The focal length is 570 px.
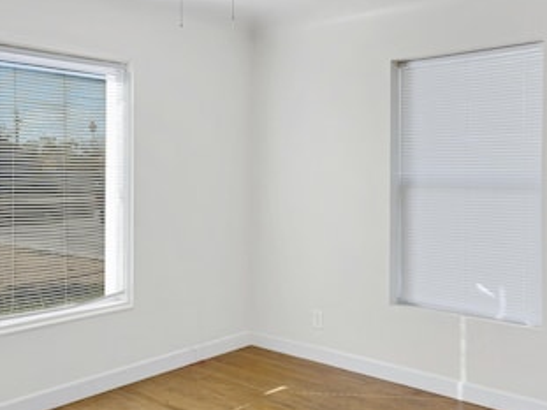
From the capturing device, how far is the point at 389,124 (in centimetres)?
396

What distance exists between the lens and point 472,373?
3642 millimetres

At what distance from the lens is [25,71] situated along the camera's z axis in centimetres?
330

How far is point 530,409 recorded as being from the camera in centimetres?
343

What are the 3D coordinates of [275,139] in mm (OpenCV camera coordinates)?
(4, -522, 4571)

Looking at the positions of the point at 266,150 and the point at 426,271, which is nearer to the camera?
the point at 426,271

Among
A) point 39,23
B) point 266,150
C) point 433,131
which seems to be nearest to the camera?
point 39,23

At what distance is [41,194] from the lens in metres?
3.42

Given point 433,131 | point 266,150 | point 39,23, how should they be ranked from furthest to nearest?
point 266,150 > point 433,131 > point 39,23

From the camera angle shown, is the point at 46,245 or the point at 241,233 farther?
the point at 241,233

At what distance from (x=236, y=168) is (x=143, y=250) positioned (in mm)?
1121

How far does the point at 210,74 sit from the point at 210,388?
227cm

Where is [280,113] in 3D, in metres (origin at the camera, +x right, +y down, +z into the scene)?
(0.05, -0.73, 4.53)

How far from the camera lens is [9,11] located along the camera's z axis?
3104mm

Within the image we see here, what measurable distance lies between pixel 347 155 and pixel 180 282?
1526 mm

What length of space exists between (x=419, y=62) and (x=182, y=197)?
1.89m

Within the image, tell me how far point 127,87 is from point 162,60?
0.35 m

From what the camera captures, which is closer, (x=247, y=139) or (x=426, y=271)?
(x=426, y=271)

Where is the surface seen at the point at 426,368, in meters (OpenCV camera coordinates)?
(0.98, 1.06, 3.83)

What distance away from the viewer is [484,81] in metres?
3.64

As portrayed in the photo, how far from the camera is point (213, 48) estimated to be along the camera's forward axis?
14.3ft

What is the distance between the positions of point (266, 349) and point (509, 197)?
2181 millimetres

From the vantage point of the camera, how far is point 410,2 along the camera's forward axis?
149 inches
